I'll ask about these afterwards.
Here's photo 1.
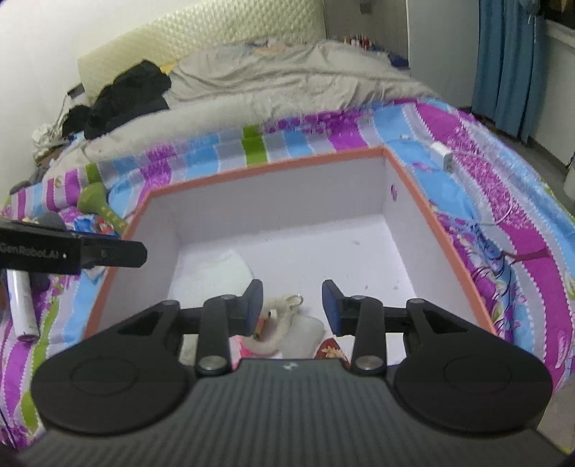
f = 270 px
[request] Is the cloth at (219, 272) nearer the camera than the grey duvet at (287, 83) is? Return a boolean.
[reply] True
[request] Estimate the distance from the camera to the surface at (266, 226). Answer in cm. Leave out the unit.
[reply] 39.0
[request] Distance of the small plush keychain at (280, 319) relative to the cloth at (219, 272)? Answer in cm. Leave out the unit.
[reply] 13.3
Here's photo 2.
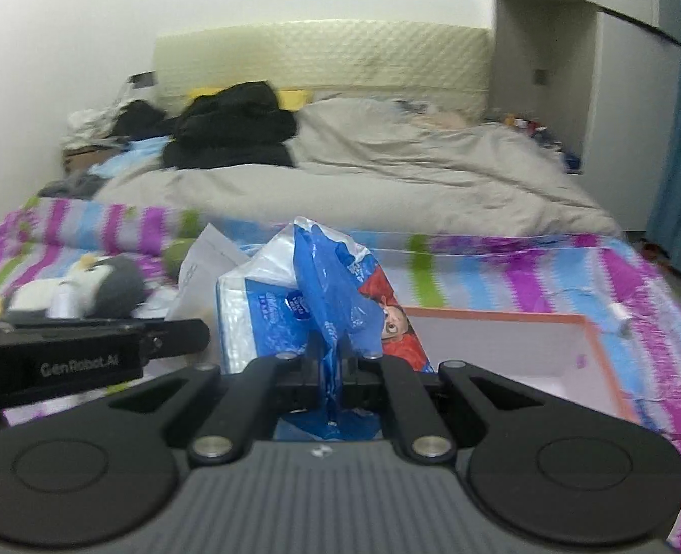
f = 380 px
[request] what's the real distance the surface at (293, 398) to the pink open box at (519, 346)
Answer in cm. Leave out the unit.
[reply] 43.3
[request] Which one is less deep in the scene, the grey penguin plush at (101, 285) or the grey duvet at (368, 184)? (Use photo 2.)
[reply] grey penguin plush
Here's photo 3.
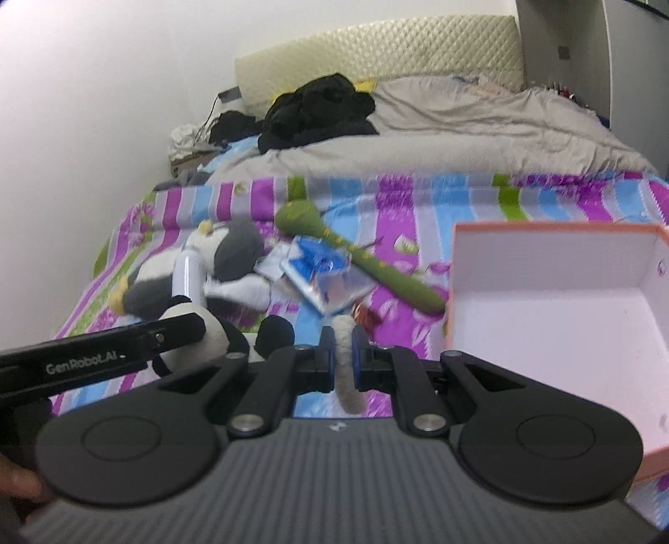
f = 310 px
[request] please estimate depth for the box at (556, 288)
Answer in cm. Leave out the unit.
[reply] 36.6
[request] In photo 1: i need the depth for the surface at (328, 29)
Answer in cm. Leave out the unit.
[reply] 151.4
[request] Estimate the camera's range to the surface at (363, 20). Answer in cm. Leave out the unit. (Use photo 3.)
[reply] 145.3
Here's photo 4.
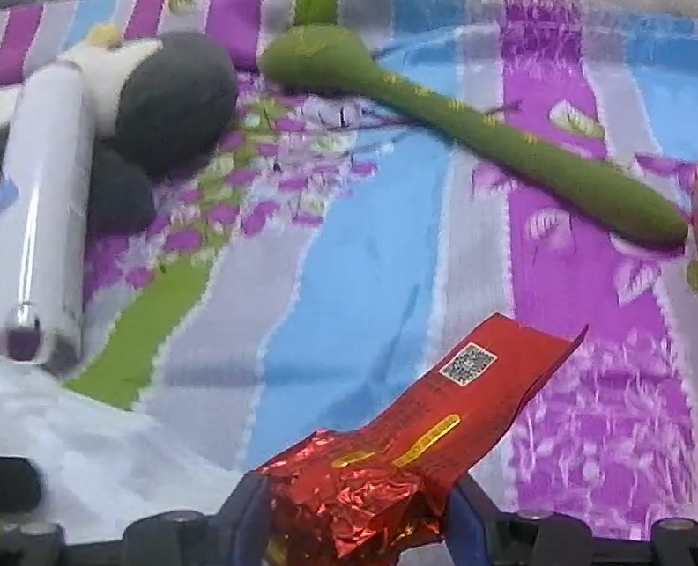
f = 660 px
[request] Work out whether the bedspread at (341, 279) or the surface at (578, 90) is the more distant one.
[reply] surface at (578, 90)
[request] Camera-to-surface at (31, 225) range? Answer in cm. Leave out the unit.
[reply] 32.8
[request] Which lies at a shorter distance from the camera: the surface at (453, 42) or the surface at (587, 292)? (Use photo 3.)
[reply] surface at (587, 292)
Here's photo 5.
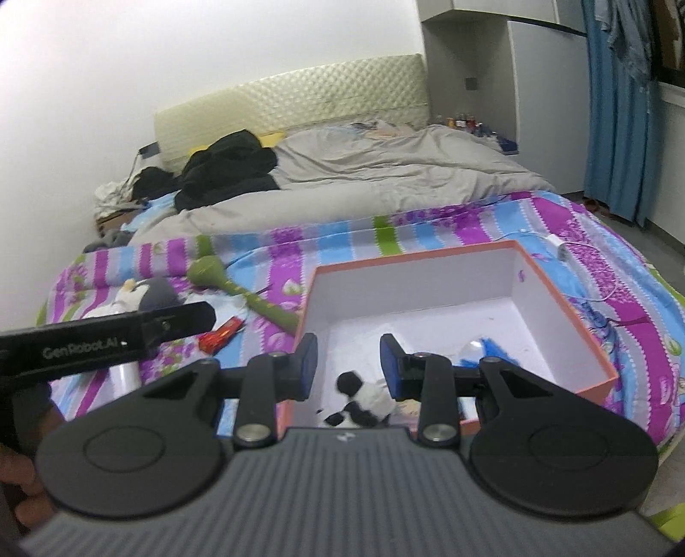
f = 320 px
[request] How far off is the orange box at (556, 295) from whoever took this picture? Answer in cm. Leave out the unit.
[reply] 33.6
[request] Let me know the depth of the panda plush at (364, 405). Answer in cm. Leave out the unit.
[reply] 34.1
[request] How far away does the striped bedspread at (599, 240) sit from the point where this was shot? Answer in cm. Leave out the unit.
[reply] 53.1
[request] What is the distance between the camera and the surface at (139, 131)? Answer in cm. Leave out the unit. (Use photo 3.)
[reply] 139.9
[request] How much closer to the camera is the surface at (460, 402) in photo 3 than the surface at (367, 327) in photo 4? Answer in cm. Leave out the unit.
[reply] 24.0
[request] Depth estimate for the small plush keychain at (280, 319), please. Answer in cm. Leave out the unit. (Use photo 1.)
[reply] 26.4
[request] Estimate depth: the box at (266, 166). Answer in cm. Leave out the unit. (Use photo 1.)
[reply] 32.8
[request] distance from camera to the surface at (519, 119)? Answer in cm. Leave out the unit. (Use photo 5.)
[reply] 154.6
